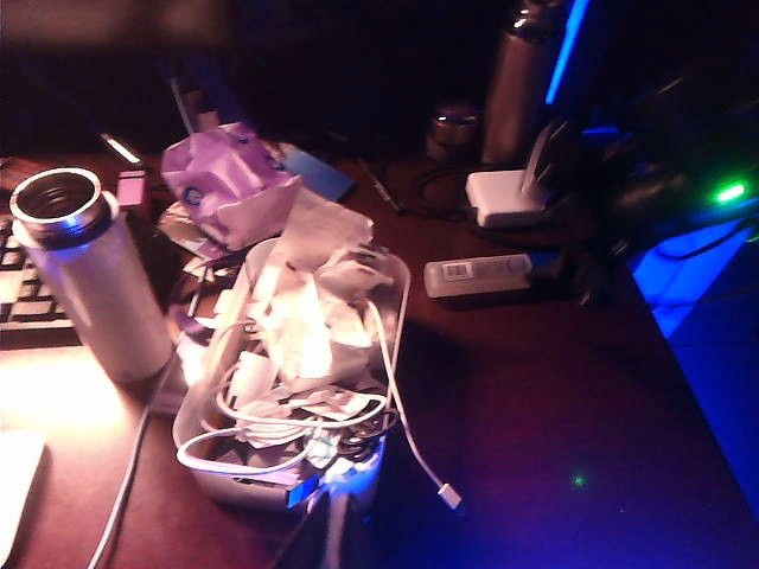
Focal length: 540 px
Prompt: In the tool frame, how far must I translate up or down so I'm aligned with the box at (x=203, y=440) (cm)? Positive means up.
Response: -21.3

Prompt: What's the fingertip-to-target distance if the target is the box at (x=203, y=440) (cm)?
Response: 33.8

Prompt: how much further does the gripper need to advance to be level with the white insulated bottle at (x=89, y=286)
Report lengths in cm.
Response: 28.1

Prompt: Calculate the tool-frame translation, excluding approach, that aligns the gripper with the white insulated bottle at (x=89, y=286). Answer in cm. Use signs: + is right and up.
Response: (-21.4, -11.4)

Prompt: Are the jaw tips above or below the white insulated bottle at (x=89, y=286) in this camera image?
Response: below

